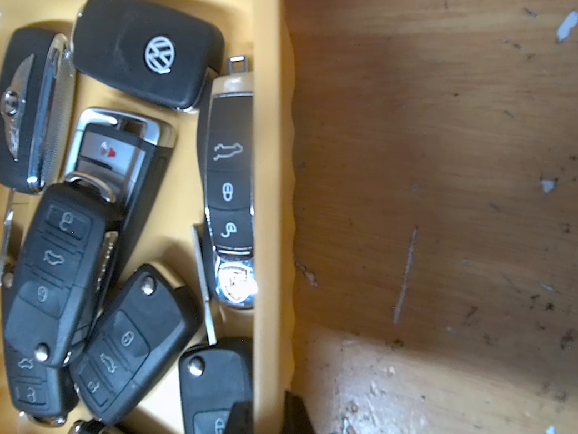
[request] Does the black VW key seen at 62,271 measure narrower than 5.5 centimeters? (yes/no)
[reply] yes
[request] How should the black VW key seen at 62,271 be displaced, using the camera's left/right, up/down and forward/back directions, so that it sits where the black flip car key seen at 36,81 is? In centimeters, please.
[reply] left: 1.7 centimeters, up: 7.0 centimeters, forward: 1.2 centimeters
